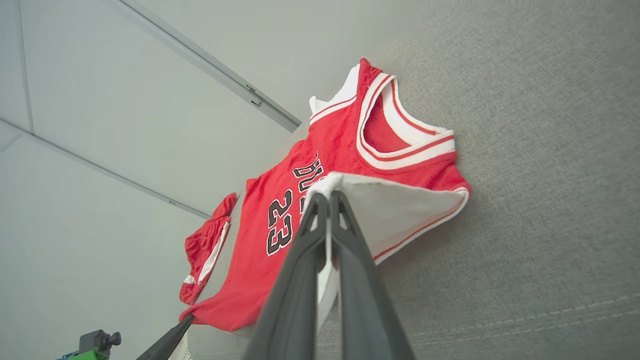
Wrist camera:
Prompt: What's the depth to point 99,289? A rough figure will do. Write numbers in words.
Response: one hundred fifty-seven centimetres

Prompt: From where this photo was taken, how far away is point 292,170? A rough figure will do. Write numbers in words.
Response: thirty-nine centimetres

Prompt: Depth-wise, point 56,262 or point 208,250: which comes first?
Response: point 208,250

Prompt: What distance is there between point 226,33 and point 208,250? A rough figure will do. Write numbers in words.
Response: sixty-one centimetres

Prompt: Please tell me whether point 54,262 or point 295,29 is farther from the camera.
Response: point 54,262

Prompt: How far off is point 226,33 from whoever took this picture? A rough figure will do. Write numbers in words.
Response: seventy-one centimetres

